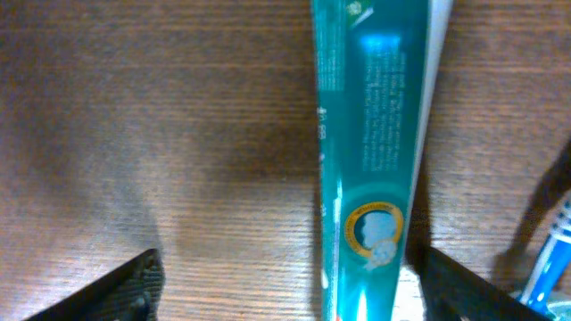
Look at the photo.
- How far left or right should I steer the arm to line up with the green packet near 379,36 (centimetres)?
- right by 2.1 centimetres
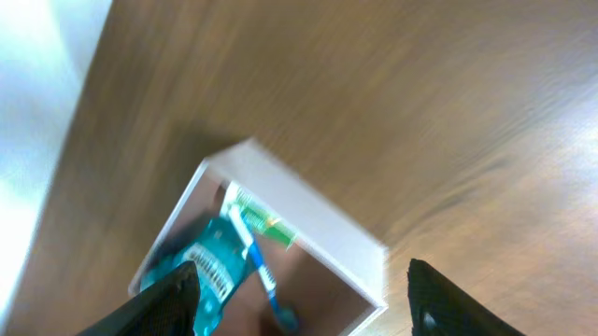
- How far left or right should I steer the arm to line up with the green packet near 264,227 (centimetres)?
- left by 3.6 centimetres
